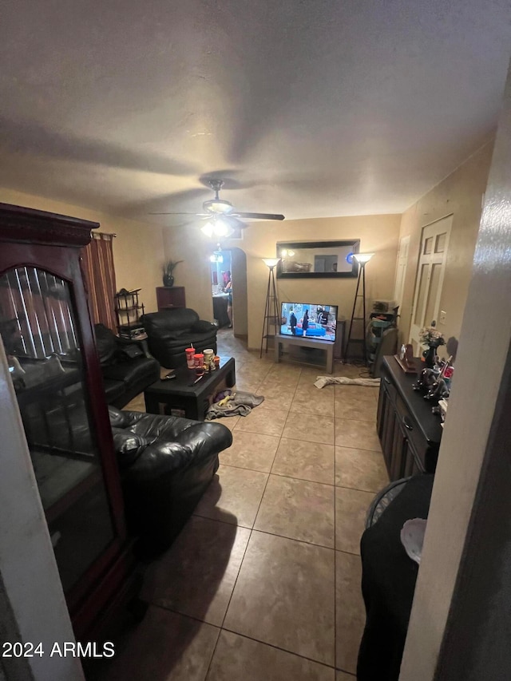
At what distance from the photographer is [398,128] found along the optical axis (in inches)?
64.0

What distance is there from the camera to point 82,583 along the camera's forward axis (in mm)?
1072

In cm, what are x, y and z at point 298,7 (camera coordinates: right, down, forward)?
(14, -107, 88)

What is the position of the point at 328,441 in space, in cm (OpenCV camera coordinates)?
(71, 99, 268)

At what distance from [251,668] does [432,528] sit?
4.12 feet

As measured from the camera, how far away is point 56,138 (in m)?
1.74

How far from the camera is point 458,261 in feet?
7.30

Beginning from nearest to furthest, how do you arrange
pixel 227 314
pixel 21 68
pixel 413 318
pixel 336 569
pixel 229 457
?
1. pixel 21 68
2. pixel 336 569
3. pixel 229 457
4. pixel 413 318
5. pixel 227 314

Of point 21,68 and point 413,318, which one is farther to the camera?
point 413,318

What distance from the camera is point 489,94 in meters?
1.32

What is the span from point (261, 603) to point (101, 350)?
3060 millimetres

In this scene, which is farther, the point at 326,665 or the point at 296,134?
the point at 296,134

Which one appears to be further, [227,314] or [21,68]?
[227,314]

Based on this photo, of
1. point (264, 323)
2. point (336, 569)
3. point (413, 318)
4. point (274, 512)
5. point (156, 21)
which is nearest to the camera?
point (156, 21)

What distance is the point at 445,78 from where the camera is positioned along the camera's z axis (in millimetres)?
1202

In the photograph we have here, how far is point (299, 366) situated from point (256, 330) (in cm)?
122

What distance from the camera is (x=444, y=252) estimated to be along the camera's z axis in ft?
8.41

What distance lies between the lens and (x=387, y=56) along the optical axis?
107cm

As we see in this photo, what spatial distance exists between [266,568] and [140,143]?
9.00 feet

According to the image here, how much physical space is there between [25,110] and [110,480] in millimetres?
1911

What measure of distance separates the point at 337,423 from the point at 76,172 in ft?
11.3

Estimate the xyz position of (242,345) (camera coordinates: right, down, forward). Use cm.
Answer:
(-29, 10, 596)

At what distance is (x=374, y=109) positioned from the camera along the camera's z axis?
1.44 metres
